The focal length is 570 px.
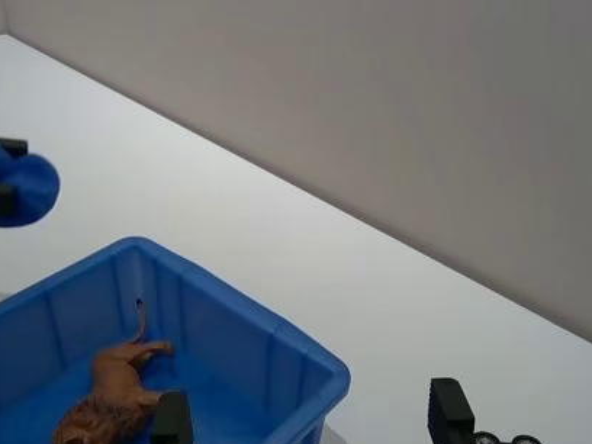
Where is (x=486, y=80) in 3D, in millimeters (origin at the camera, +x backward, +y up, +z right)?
(-426, 104, 140)

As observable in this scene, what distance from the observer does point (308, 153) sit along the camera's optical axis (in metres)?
0.58

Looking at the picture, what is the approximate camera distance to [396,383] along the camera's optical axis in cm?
38.9

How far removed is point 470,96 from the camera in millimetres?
439

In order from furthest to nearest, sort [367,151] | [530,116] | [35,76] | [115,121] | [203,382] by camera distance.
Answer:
[35,76], [115,121], [367,151], [530,116], [203,382]

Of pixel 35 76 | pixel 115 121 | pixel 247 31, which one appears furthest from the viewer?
pixel 35 76

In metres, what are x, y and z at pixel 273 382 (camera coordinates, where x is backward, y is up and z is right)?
(-0.337, -0.096, -0.013)

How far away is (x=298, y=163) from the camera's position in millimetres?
592

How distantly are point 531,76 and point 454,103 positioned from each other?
0.06m

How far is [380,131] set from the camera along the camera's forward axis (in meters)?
0.51

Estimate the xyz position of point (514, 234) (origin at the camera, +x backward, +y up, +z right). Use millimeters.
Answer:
(-457, -10, 174)

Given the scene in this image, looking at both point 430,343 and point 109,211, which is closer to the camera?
point 430,343

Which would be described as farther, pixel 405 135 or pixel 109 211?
pixel 109 211

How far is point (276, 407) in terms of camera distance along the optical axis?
13.62 inches

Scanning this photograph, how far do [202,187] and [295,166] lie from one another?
0.10 metres

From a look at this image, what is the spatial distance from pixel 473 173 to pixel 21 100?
553 millimetres

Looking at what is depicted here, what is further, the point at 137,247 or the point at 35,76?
the point at 35,76

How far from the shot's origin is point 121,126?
66.9 centimetres

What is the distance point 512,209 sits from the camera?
0.45 m

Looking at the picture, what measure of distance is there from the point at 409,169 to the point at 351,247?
3.36 inches

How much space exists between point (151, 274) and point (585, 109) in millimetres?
310

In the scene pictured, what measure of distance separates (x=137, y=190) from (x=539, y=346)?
1.268 feet

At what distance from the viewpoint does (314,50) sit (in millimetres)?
525
